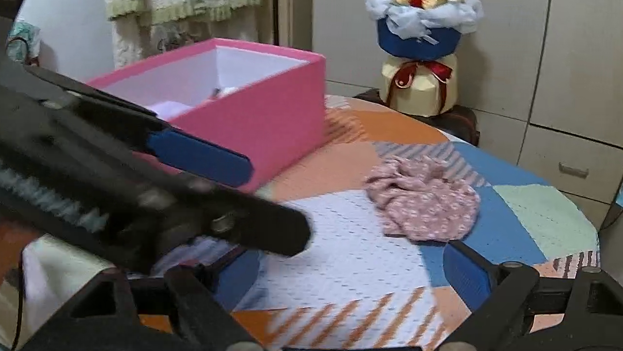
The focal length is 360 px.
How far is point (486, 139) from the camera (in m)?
1.024
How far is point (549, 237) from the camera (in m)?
0.316
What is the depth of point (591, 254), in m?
0.298
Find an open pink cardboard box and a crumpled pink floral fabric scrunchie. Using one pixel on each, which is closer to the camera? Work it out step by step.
Open pink cardboard box: at (262, 120), depth ≈ 33.6 cm
Crumpled pink floral fabric scrunchie: at (422, 202), depth ≈ 29.7 cm
Compare the depths: 29.7 < 33.6
Closer: crumpled pink floral fabric scrunchie
